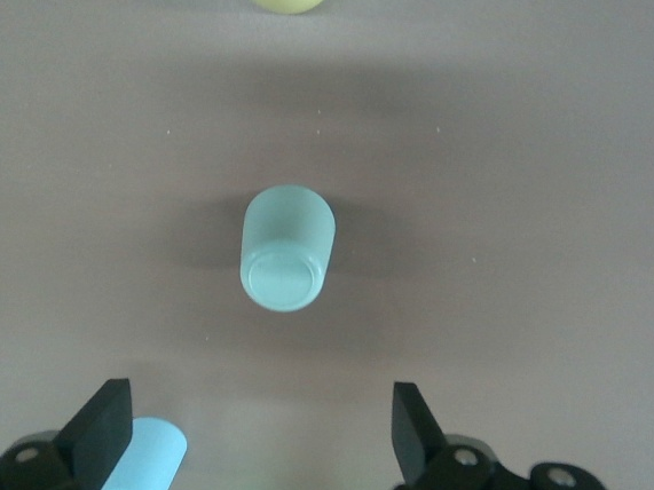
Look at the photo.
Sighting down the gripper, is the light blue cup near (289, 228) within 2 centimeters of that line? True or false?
false

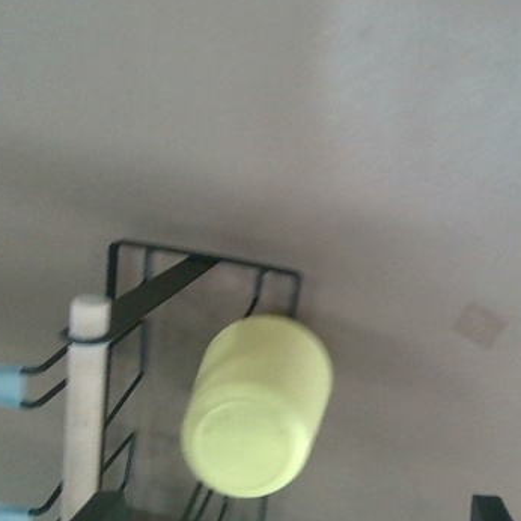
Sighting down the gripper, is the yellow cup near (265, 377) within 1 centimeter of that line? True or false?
false

